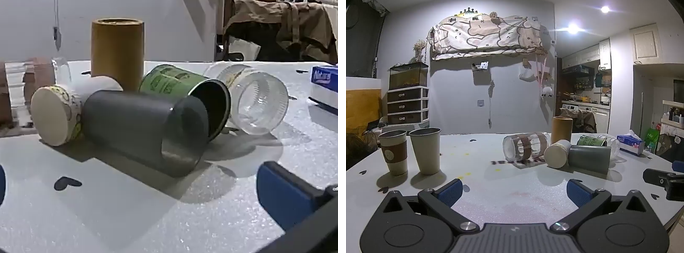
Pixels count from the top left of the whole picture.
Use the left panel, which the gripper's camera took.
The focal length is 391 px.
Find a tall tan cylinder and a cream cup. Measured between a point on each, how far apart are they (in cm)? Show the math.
Tall tan cylinder: at (118, 51), depth ≈ 49.4 cm
Cream cup: at (60, 111), depth ≈ 39.9 cm
Difference across the image ≈ 8.7 cm
Depth difference = 49.4 - 39.9 = 9.5 cm
Distance = sqrt(difference across the image^2 + depth difference^2) = sqrt(8.7^2 + 9.5^2) = 12.9 cm
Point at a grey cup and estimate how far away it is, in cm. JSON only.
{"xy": [144, 132], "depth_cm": 34.5}
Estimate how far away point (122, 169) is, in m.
0.37
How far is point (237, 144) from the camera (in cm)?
42.6
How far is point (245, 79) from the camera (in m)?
0.44
